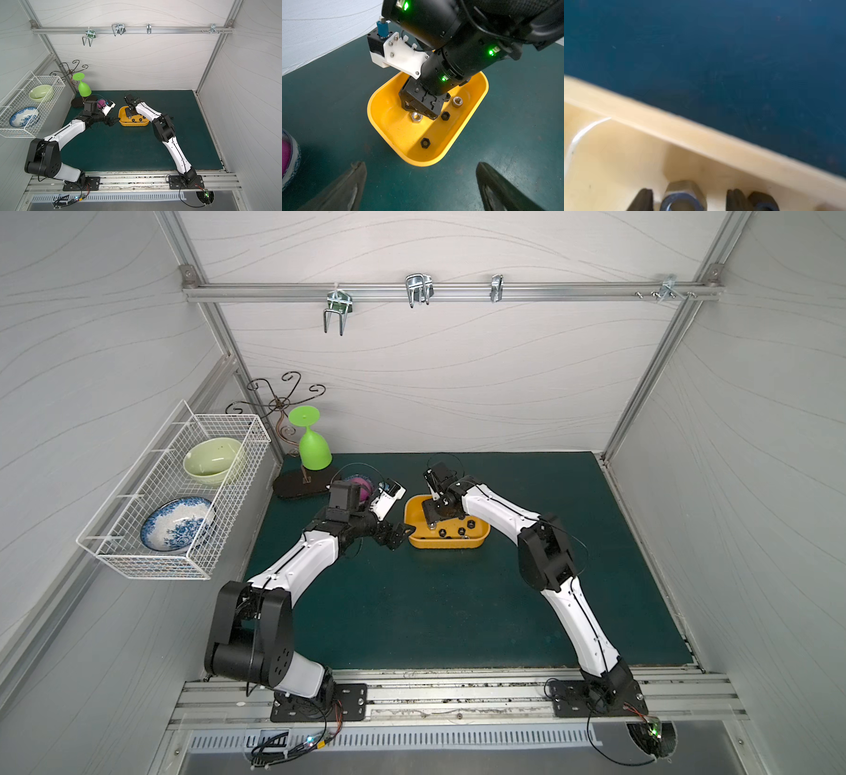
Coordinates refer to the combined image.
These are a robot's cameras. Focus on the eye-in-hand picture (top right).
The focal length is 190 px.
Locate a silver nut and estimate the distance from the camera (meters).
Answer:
[683, 210], 0.108 meters

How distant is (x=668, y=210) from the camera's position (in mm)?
103

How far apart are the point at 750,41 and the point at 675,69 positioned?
48mm

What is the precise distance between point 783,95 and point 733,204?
0.213 feet

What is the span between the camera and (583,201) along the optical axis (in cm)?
11.0

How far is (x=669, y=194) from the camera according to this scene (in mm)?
101

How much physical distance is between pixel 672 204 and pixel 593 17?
11.6 cm

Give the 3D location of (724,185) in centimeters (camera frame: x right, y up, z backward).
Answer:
(1.1, -4.3, -11.6)

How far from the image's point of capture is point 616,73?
0.374 feet

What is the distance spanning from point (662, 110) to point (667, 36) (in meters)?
0.042

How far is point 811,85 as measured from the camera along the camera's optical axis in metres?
0.120

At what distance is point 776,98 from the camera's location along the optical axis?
0.390ft

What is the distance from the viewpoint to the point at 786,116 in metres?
0.119

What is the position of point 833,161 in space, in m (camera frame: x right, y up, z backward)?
(0.072, -0.029, -0.121)

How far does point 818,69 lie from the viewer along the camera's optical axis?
0.392ft
